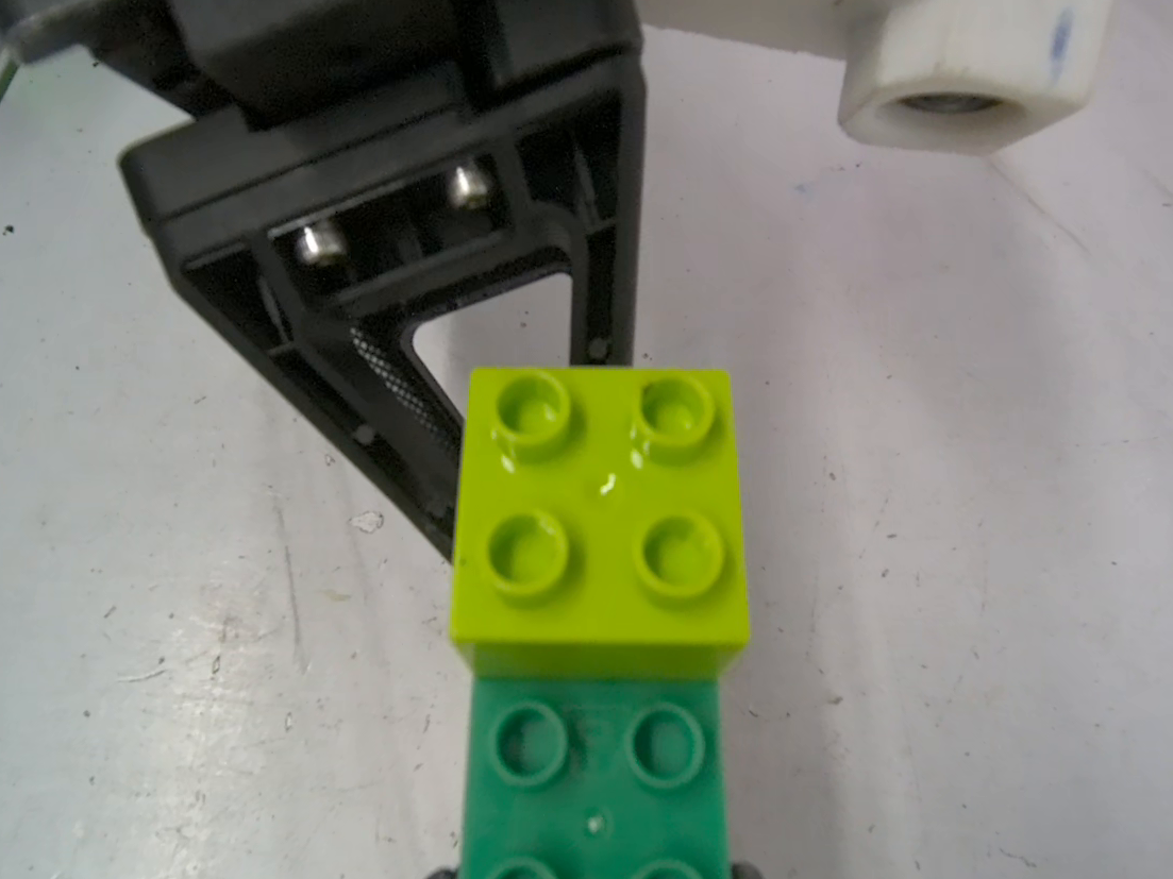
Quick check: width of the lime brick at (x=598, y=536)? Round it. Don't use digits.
three centimetres
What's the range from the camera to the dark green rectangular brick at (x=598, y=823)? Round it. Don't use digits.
eight centimetres
